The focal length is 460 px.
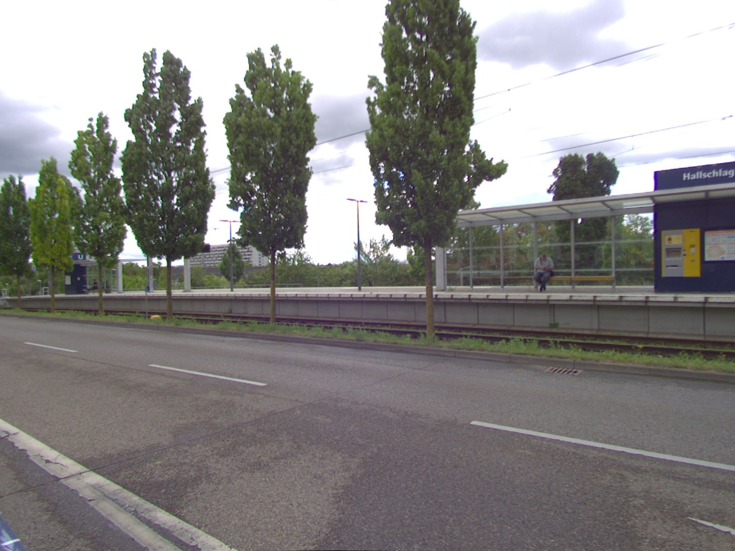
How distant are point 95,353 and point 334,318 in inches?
411

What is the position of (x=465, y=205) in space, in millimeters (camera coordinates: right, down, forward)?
(2125, -1500, 10166)

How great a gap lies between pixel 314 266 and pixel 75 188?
23903mm

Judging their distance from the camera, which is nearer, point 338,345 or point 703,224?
point 338,345

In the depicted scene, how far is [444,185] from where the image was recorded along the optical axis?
9.75 metres

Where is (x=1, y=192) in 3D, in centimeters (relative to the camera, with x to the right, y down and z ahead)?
(-2204, -486, 2614)

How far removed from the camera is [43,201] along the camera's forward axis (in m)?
22.9

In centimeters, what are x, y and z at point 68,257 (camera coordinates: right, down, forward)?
(-1626, -97, 2390)

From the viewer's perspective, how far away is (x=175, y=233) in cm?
1603

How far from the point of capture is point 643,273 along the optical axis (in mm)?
15013

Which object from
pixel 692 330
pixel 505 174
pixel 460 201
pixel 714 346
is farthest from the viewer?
pixel 692 330

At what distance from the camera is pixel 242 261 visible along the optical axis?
47.4m

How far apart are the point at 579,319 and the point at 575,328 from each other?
336mm

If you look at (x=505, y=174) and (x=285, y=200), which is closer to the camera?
(x=505, y=174)

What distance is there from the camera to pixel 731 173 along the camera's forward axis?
13.3 m

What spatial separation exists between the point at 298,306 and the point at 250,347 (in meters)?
10.3

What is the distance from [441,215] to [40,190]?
76.5 ft

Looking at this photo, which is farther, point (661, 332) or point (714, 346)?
point (661, 332)

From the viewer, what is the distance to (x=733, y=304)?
11541mm

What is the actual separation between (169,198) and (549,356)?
44.2 ft

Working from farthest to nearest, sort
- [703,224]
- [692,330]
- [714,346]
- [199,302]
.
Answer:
[199,302], [703,224], [692,330], [714,346]

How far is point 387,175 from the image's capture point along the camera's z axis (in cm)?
987

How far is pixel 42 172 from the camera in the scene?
2337 centimetres
